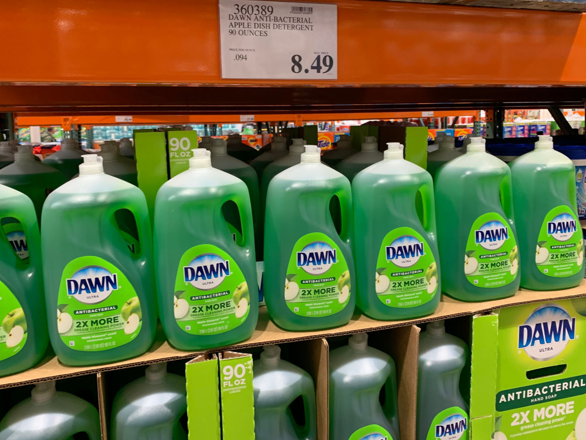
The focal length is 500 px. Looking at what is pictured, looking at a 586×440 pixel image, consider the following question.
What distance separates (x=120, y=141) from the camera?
1826 millimetres

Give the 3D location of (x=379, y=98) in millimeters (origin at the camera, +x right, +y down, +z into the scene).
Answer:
(372, -525, 2159)

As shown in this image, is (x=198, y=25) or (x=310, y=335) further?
(x=310, y=335)

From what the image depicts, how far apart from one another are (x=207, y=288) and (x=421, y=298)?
0.51 metres

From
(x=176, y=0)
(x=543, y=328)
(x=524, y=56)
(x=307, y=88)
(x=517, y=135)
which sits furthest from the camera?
(x=517, y=135)

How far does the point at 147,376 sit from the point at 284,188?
509 mm

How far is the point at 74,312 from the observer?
3.21 feet

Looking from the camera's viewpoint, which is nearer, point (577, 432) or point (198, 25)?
point (198, 25)

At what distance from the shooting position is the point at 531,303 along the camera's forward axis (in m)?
1.30

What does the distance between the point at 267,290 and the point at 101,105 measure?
1.32m

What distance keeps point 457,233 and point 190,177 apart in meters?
0.66

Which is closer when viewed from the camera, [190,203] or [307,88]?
[190,203]

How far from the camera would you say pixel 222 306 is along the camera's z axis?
1048 millimetres

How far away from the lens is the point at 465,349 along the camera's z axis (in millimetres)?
1258

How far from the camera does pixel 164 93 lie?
190 cm

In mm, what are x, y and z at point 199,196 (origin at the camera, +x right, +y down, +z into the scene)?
(-189, -48, 1006)

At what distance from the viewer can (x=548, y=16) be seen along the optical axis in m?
1.08

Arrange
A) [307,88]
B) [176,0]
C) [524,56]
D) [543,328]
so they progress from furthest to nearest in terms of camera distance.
1. [307,88]
2. [543,328]
3. [524,56]
4. [176,0]

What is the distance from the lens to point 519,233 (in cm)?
132

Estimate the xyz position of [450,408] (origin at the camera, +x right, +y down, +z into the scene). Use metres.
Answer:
(0.39, 0.47, 1.25)

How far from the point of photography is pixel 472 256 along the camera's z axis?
1.24m

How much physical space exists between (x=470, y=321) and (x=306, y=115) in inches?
112

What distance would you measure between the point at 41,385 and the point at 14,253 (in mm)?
277
